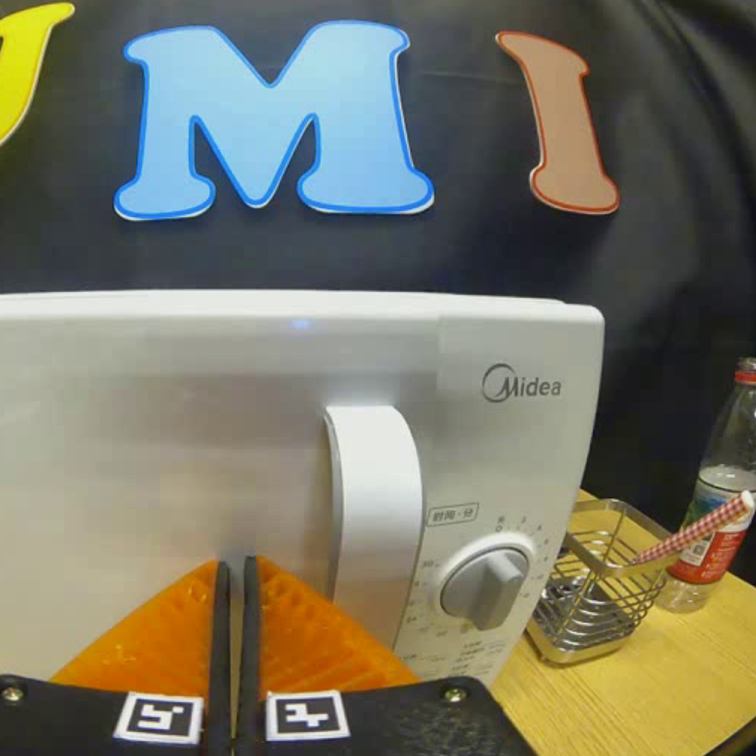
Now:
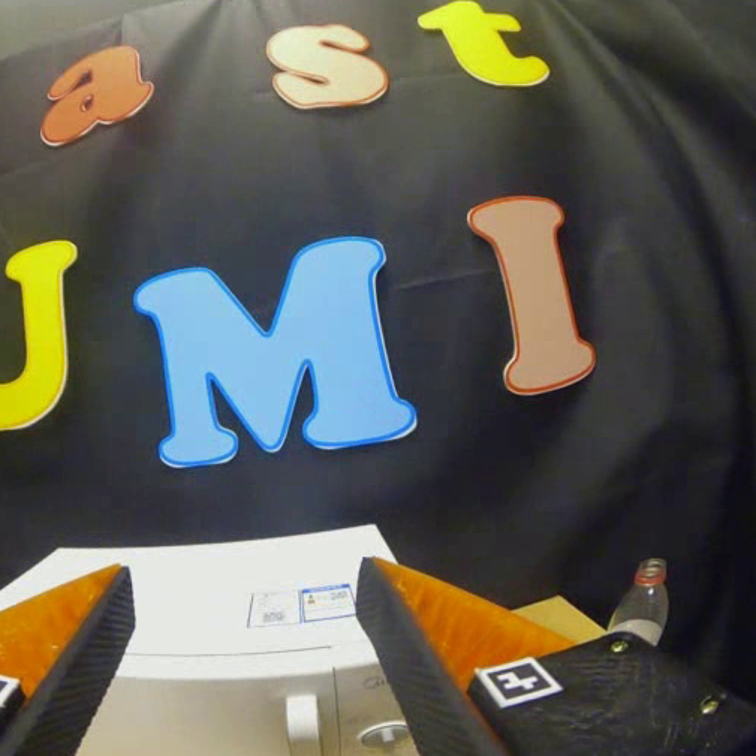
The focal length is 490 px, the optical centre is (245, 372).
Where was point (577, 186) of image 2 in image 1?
[600, 59]
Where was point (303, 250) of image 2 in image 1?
[322, 24]
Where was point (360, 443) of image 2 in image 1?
[364, 211]
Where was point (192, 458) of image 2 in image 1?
[154, 210]
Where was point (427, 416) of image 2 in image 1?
[445, 199]
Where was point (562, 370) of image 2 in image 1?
[587, 197]
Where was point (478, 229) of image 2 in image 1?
[506, 48]
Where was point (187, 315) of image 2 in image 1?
[182, 64]
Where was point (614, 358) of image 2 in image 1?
[636, 209]
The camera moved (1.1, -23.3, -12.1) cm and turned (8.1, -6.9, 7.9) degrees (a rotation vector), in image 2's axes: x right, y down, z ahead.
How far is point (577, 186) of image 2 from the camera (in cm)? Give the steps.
Same point in image 1: (600, 59)
Lens distortion: too large to triangulate
Depth ≈ 53.7 cm
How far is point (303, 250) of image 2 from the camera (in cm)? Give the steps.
Same point in image 1: (322, 24)
Lens distortion: too large to triangulate
Depth ≈ 60.7 cm
